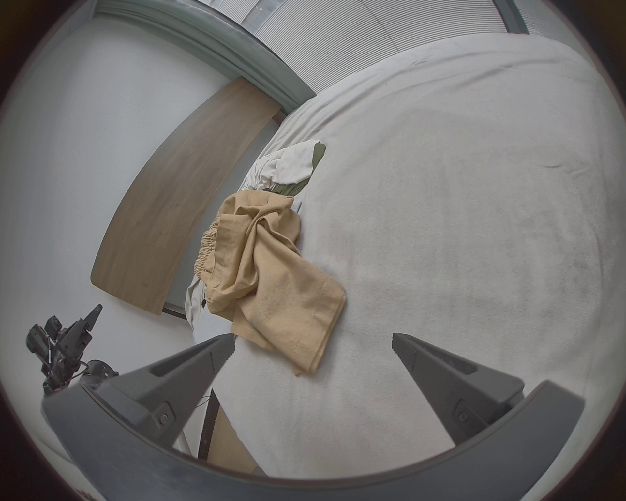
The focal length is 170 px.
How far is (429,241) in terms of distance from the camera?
14.1 cm

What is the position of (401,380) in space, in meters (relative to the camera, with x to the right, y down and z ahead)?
(0.074, 0.106, 0.108)

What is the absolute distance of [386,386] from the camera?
0.11m

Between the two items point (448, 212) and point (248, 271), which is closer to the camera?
point (448, 212)

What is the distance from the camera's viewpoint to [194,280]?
619mm

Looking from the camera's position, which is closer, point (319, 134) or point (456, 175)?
point (456, 175)

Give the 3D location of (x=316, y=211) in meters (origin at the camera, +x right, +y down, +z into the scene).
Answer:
(0.007, -0.067, 0.282)

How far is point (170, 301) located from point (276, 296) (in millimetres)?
892

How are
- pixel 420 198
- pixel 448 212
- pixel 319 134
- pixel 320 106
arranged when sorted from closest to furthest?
pixel 448 212 → pixel 420 198 → pixel 319 134 → pixel 320 106

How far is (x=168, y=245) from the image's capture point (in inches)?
25.05

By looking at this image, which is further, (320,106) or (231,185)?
(231,185)

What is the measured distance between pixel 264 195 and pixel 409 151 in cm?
25.8

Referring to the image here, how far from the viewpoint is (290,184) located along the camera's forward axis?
0.38 metres

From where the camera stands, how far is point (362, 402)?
0.382 feet

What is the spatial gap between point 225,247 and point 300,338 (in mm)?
153

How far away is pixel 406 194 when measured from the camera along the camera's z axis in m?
0.18

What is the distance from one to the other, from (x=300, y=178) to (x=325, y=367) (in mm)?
353

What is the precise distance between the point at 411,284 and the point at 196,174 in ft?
3.20

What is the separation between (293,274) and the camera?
0.18 m

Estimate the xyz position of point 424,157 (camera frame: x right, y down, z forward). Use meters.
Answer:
(0.146, -0.121, 0.175)

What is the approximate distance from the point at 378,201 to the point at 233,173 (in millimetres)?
954

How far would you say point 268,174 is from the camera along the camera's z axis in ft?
1.42

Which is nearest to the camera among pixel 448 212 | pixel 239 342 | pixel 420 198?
pixel 448 212
